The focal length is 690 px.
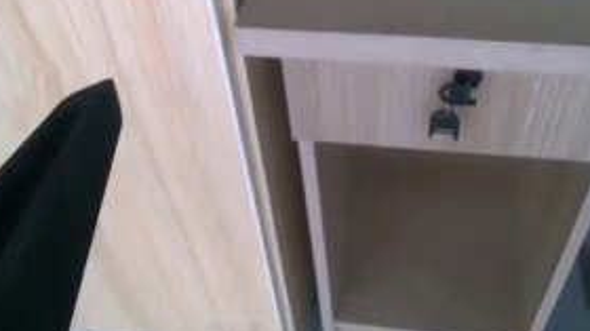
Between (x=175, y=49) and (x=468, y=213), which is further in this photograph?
(x=468, y=213)

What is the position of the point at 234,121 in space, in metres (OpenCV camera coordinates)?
(-0.047, -0.036, 0.559)

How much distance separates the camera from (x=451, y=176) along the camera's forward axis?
102.6cm

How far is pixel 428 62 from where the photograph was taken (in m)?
0.476

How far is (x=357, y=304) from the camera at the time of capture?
939 millimetres

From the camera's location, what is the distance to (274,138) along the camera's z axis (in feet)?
2.099

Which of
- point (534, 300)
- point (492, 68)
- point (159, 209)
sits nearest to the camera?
point (492, 68)

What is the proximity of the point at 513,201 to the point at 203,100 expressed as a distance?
23.67 inches

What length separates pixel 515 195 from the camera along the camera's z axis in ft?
3.239

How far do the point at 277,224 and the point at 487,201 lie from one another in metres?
0.415

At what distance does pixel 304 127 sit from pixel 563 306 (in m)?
0.647

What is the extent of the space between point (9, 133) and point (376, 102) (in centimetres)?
32.5

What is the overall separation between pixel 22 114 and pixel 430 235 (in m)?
0.591

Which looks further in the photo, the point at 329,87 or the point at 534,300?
the point at 534,300

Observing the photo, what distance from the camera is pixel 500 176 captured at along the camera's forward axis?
3.341ft

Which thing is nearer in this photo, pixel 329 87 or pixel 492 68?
pixel 492 68

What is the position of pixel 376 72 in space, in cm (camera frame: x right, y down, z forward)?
(6.1, -6.8, 50.6)

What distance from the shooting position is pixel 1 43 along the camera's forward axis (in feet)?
1.724

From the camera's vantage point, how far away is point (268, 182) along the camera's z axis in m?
0.653

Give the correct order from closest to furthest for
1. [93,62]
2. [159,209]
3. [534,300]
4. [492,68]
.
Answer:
1. [492,68]
2. [93,62]
3. [159,209]
4. [534,300]

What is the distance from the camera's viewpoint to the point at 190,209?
0.673 meters

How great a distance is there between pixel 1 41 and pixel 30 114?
8.3 centimetres

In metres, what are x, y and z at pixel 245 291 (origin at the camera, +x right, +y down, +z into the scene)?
(-0.054, 0.141, 0.794)
